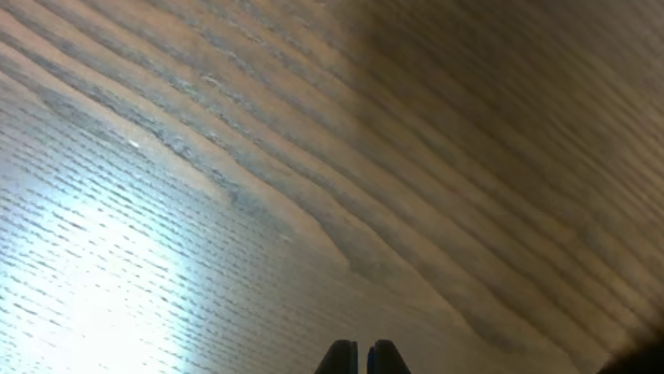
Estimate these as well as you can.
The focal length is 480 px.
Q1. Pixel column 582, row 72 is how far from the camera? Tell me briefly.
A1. Estimated at 213 mm.

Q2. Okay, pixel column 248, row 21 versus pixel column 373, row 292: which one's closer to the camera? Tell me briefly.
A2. It's pixel column 248, row 21.

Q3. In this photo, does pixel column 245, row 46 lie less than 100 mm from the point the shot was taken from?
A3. No.

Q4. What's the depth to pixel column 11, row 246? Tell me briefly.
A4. Depth: 197 mm.

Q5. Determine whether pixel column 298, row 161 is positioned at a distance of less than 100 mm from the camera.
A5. No.

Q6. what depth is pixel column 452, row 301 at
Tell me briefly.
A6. Somewhere near 229 mm.

